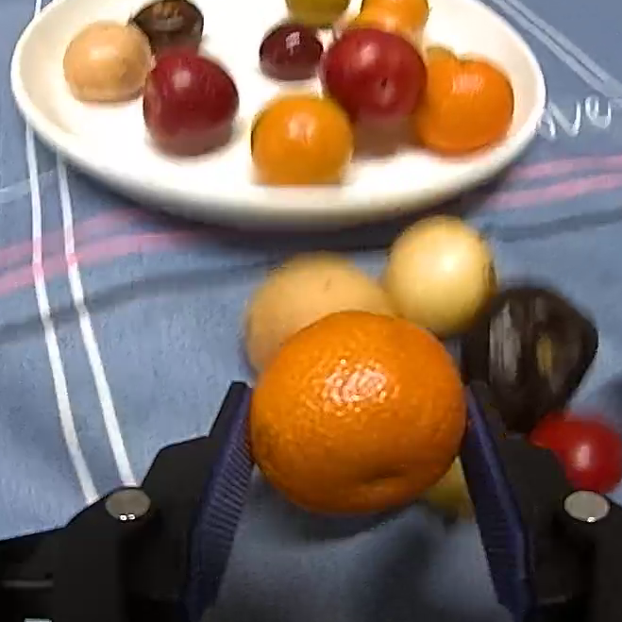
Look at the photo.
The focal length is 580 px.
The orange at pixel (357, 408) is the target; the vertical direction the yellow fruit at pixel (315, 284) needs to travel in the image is down.
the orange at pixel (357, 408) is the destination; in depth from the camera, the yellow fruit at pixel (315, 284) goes closer
